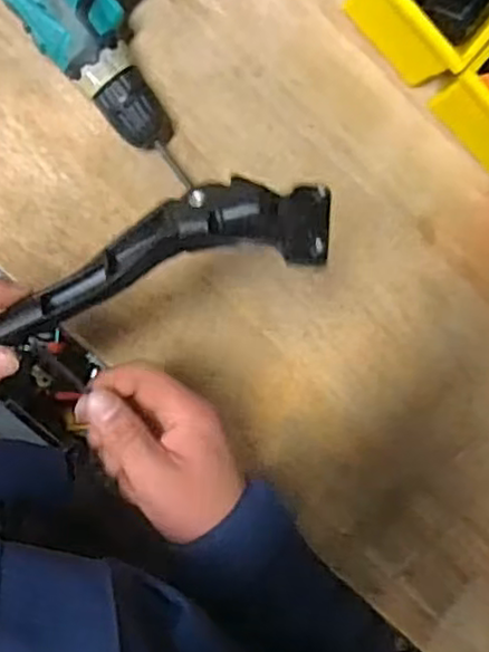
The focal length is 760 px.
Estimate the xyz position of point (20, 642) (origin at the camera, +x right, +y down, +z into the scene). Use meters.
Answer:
(-0.086, 0.123, 0.277)

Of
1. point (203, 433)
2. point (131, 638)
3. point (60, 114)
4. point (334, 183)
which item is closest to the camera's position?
point (131, 638)

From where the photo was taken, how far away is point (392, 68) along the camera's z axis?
0.674 meters

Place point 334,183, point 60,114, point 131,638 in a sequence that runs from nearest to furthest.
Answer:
point 131,638, point 60,114, point 334,183

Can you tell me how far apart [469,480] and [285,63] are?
381 mm

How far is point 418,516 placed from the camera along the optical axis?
0.663 m

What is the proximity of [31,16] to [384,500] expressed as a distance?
46.4cm

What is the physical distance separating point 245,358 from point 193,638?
0.320m

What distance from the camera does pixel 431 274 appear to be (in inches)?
26.86

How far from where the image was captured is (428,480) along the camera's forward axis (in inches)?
26.23

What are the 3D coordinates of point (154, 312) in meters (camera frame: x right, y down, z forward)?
(-0.072, -0.010, 0.603)

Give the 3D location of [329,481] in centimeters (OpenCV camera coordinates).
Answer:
(7.0, 13.2, 64.1)

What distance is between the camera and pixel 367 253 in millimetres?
662

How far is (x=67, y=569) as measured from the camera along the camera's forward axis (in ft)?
1.073

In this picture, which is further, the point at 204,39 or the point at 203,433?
the point at 204,39

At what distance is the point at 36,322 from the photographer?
394 mm

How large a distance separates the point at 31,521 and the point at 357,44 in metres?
0.462

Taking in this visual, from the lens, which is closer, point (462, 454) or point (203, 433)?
point (203, 433)

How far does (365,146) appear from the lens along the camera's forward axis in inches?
26.01

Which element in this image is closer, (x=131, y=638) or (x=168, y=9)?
(x=131, y=638)

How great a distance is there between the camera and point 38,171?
1.905 feet

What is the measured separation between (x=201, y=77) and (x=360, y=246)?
186 mm

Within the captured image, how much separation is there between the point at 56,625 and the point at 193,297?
0.354m
